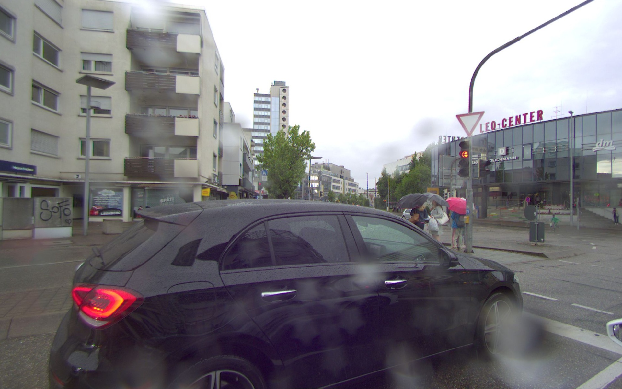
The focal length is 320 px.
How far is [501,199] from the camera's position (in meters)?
46.3

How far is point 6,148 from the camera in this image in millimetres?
16782

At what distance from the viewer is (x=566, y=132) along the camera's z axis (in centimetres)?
3664

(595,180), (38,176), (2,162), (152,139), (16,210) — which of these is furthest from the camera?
(595,180)

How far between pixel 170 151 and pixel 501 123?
1024 inches

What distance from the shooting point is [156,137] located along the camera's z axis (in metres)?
23.2

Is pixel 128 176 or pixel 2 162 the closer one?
pixel 2 162

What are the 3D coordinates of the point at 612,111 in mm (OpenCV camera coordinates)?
(31502, -8570, 33602)

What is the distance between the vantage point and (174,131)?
70.7 ft

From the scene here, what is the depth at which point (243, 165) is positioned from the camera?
141 feet

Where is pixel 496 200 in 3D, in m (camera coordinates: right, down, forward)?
(26.99, 0.57, 47.01)

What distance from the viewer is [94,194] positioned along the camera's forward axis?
836 inches

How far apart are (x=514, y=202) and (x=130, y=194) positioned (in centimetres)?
4885

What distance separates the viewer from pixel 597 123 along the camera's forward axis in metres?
34.5

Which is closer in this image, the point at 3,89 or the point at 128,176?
the point at 3,89

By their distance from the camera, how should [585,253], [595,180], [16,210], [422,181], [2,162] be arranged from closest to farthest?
[585,253] < [16,210] < [2,162] < [595,180] < [422,181]

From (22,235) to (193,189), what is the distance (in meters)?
10.9

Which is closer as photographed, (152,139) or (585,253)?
(585,253)

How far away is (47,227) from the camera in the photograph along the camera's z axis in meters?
12.0

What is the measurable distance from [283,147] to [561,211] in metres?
33.2

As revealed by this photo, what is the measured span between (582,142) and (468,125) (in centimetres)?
3621

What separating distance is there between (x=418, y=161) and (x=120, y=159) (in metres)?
65.9

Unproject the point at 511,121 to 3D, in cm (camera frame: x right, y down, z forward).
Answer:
(583, -215, 941)
